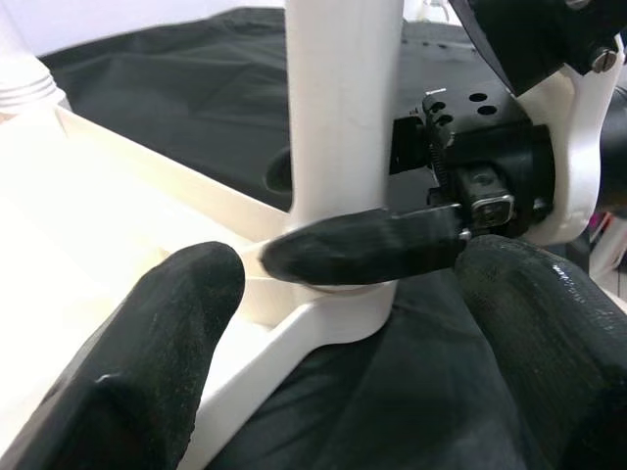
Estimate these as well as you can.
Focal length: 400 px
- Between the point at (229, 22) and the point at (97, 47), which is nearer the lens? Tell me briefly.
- Going with the point at (97, 47).
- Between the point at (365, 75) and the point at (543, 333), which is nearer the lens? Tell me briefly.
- Going with the point at (543, 333).
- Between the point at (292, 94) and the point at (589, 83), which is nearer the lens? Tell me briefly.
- Going with the point at (589, 83).
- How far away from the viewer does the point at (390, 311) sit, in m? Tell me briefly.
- 0.191 meters or so.
